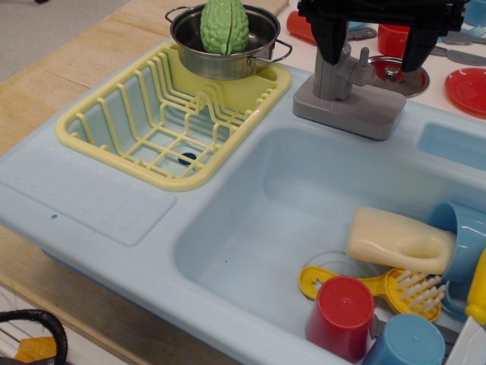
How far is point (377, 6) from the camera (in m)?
0.272
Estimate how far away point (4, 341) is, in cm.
26.8
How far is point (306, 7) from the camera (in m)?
0.304
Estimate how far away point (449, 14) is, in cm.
27.7
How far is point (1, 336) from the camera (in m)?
0.271
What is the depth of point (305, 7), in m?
0.303
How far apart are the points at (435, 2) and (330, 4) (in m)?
0.063
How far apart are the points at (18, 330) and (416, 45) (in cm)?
29.9
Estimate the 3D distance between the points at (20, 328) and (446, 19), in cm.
31.4
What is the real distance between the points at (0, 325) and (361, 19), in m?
0.293
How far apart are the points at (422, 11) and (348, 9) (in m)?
0.044
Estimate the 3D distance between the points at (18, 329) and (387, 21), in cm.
29.4
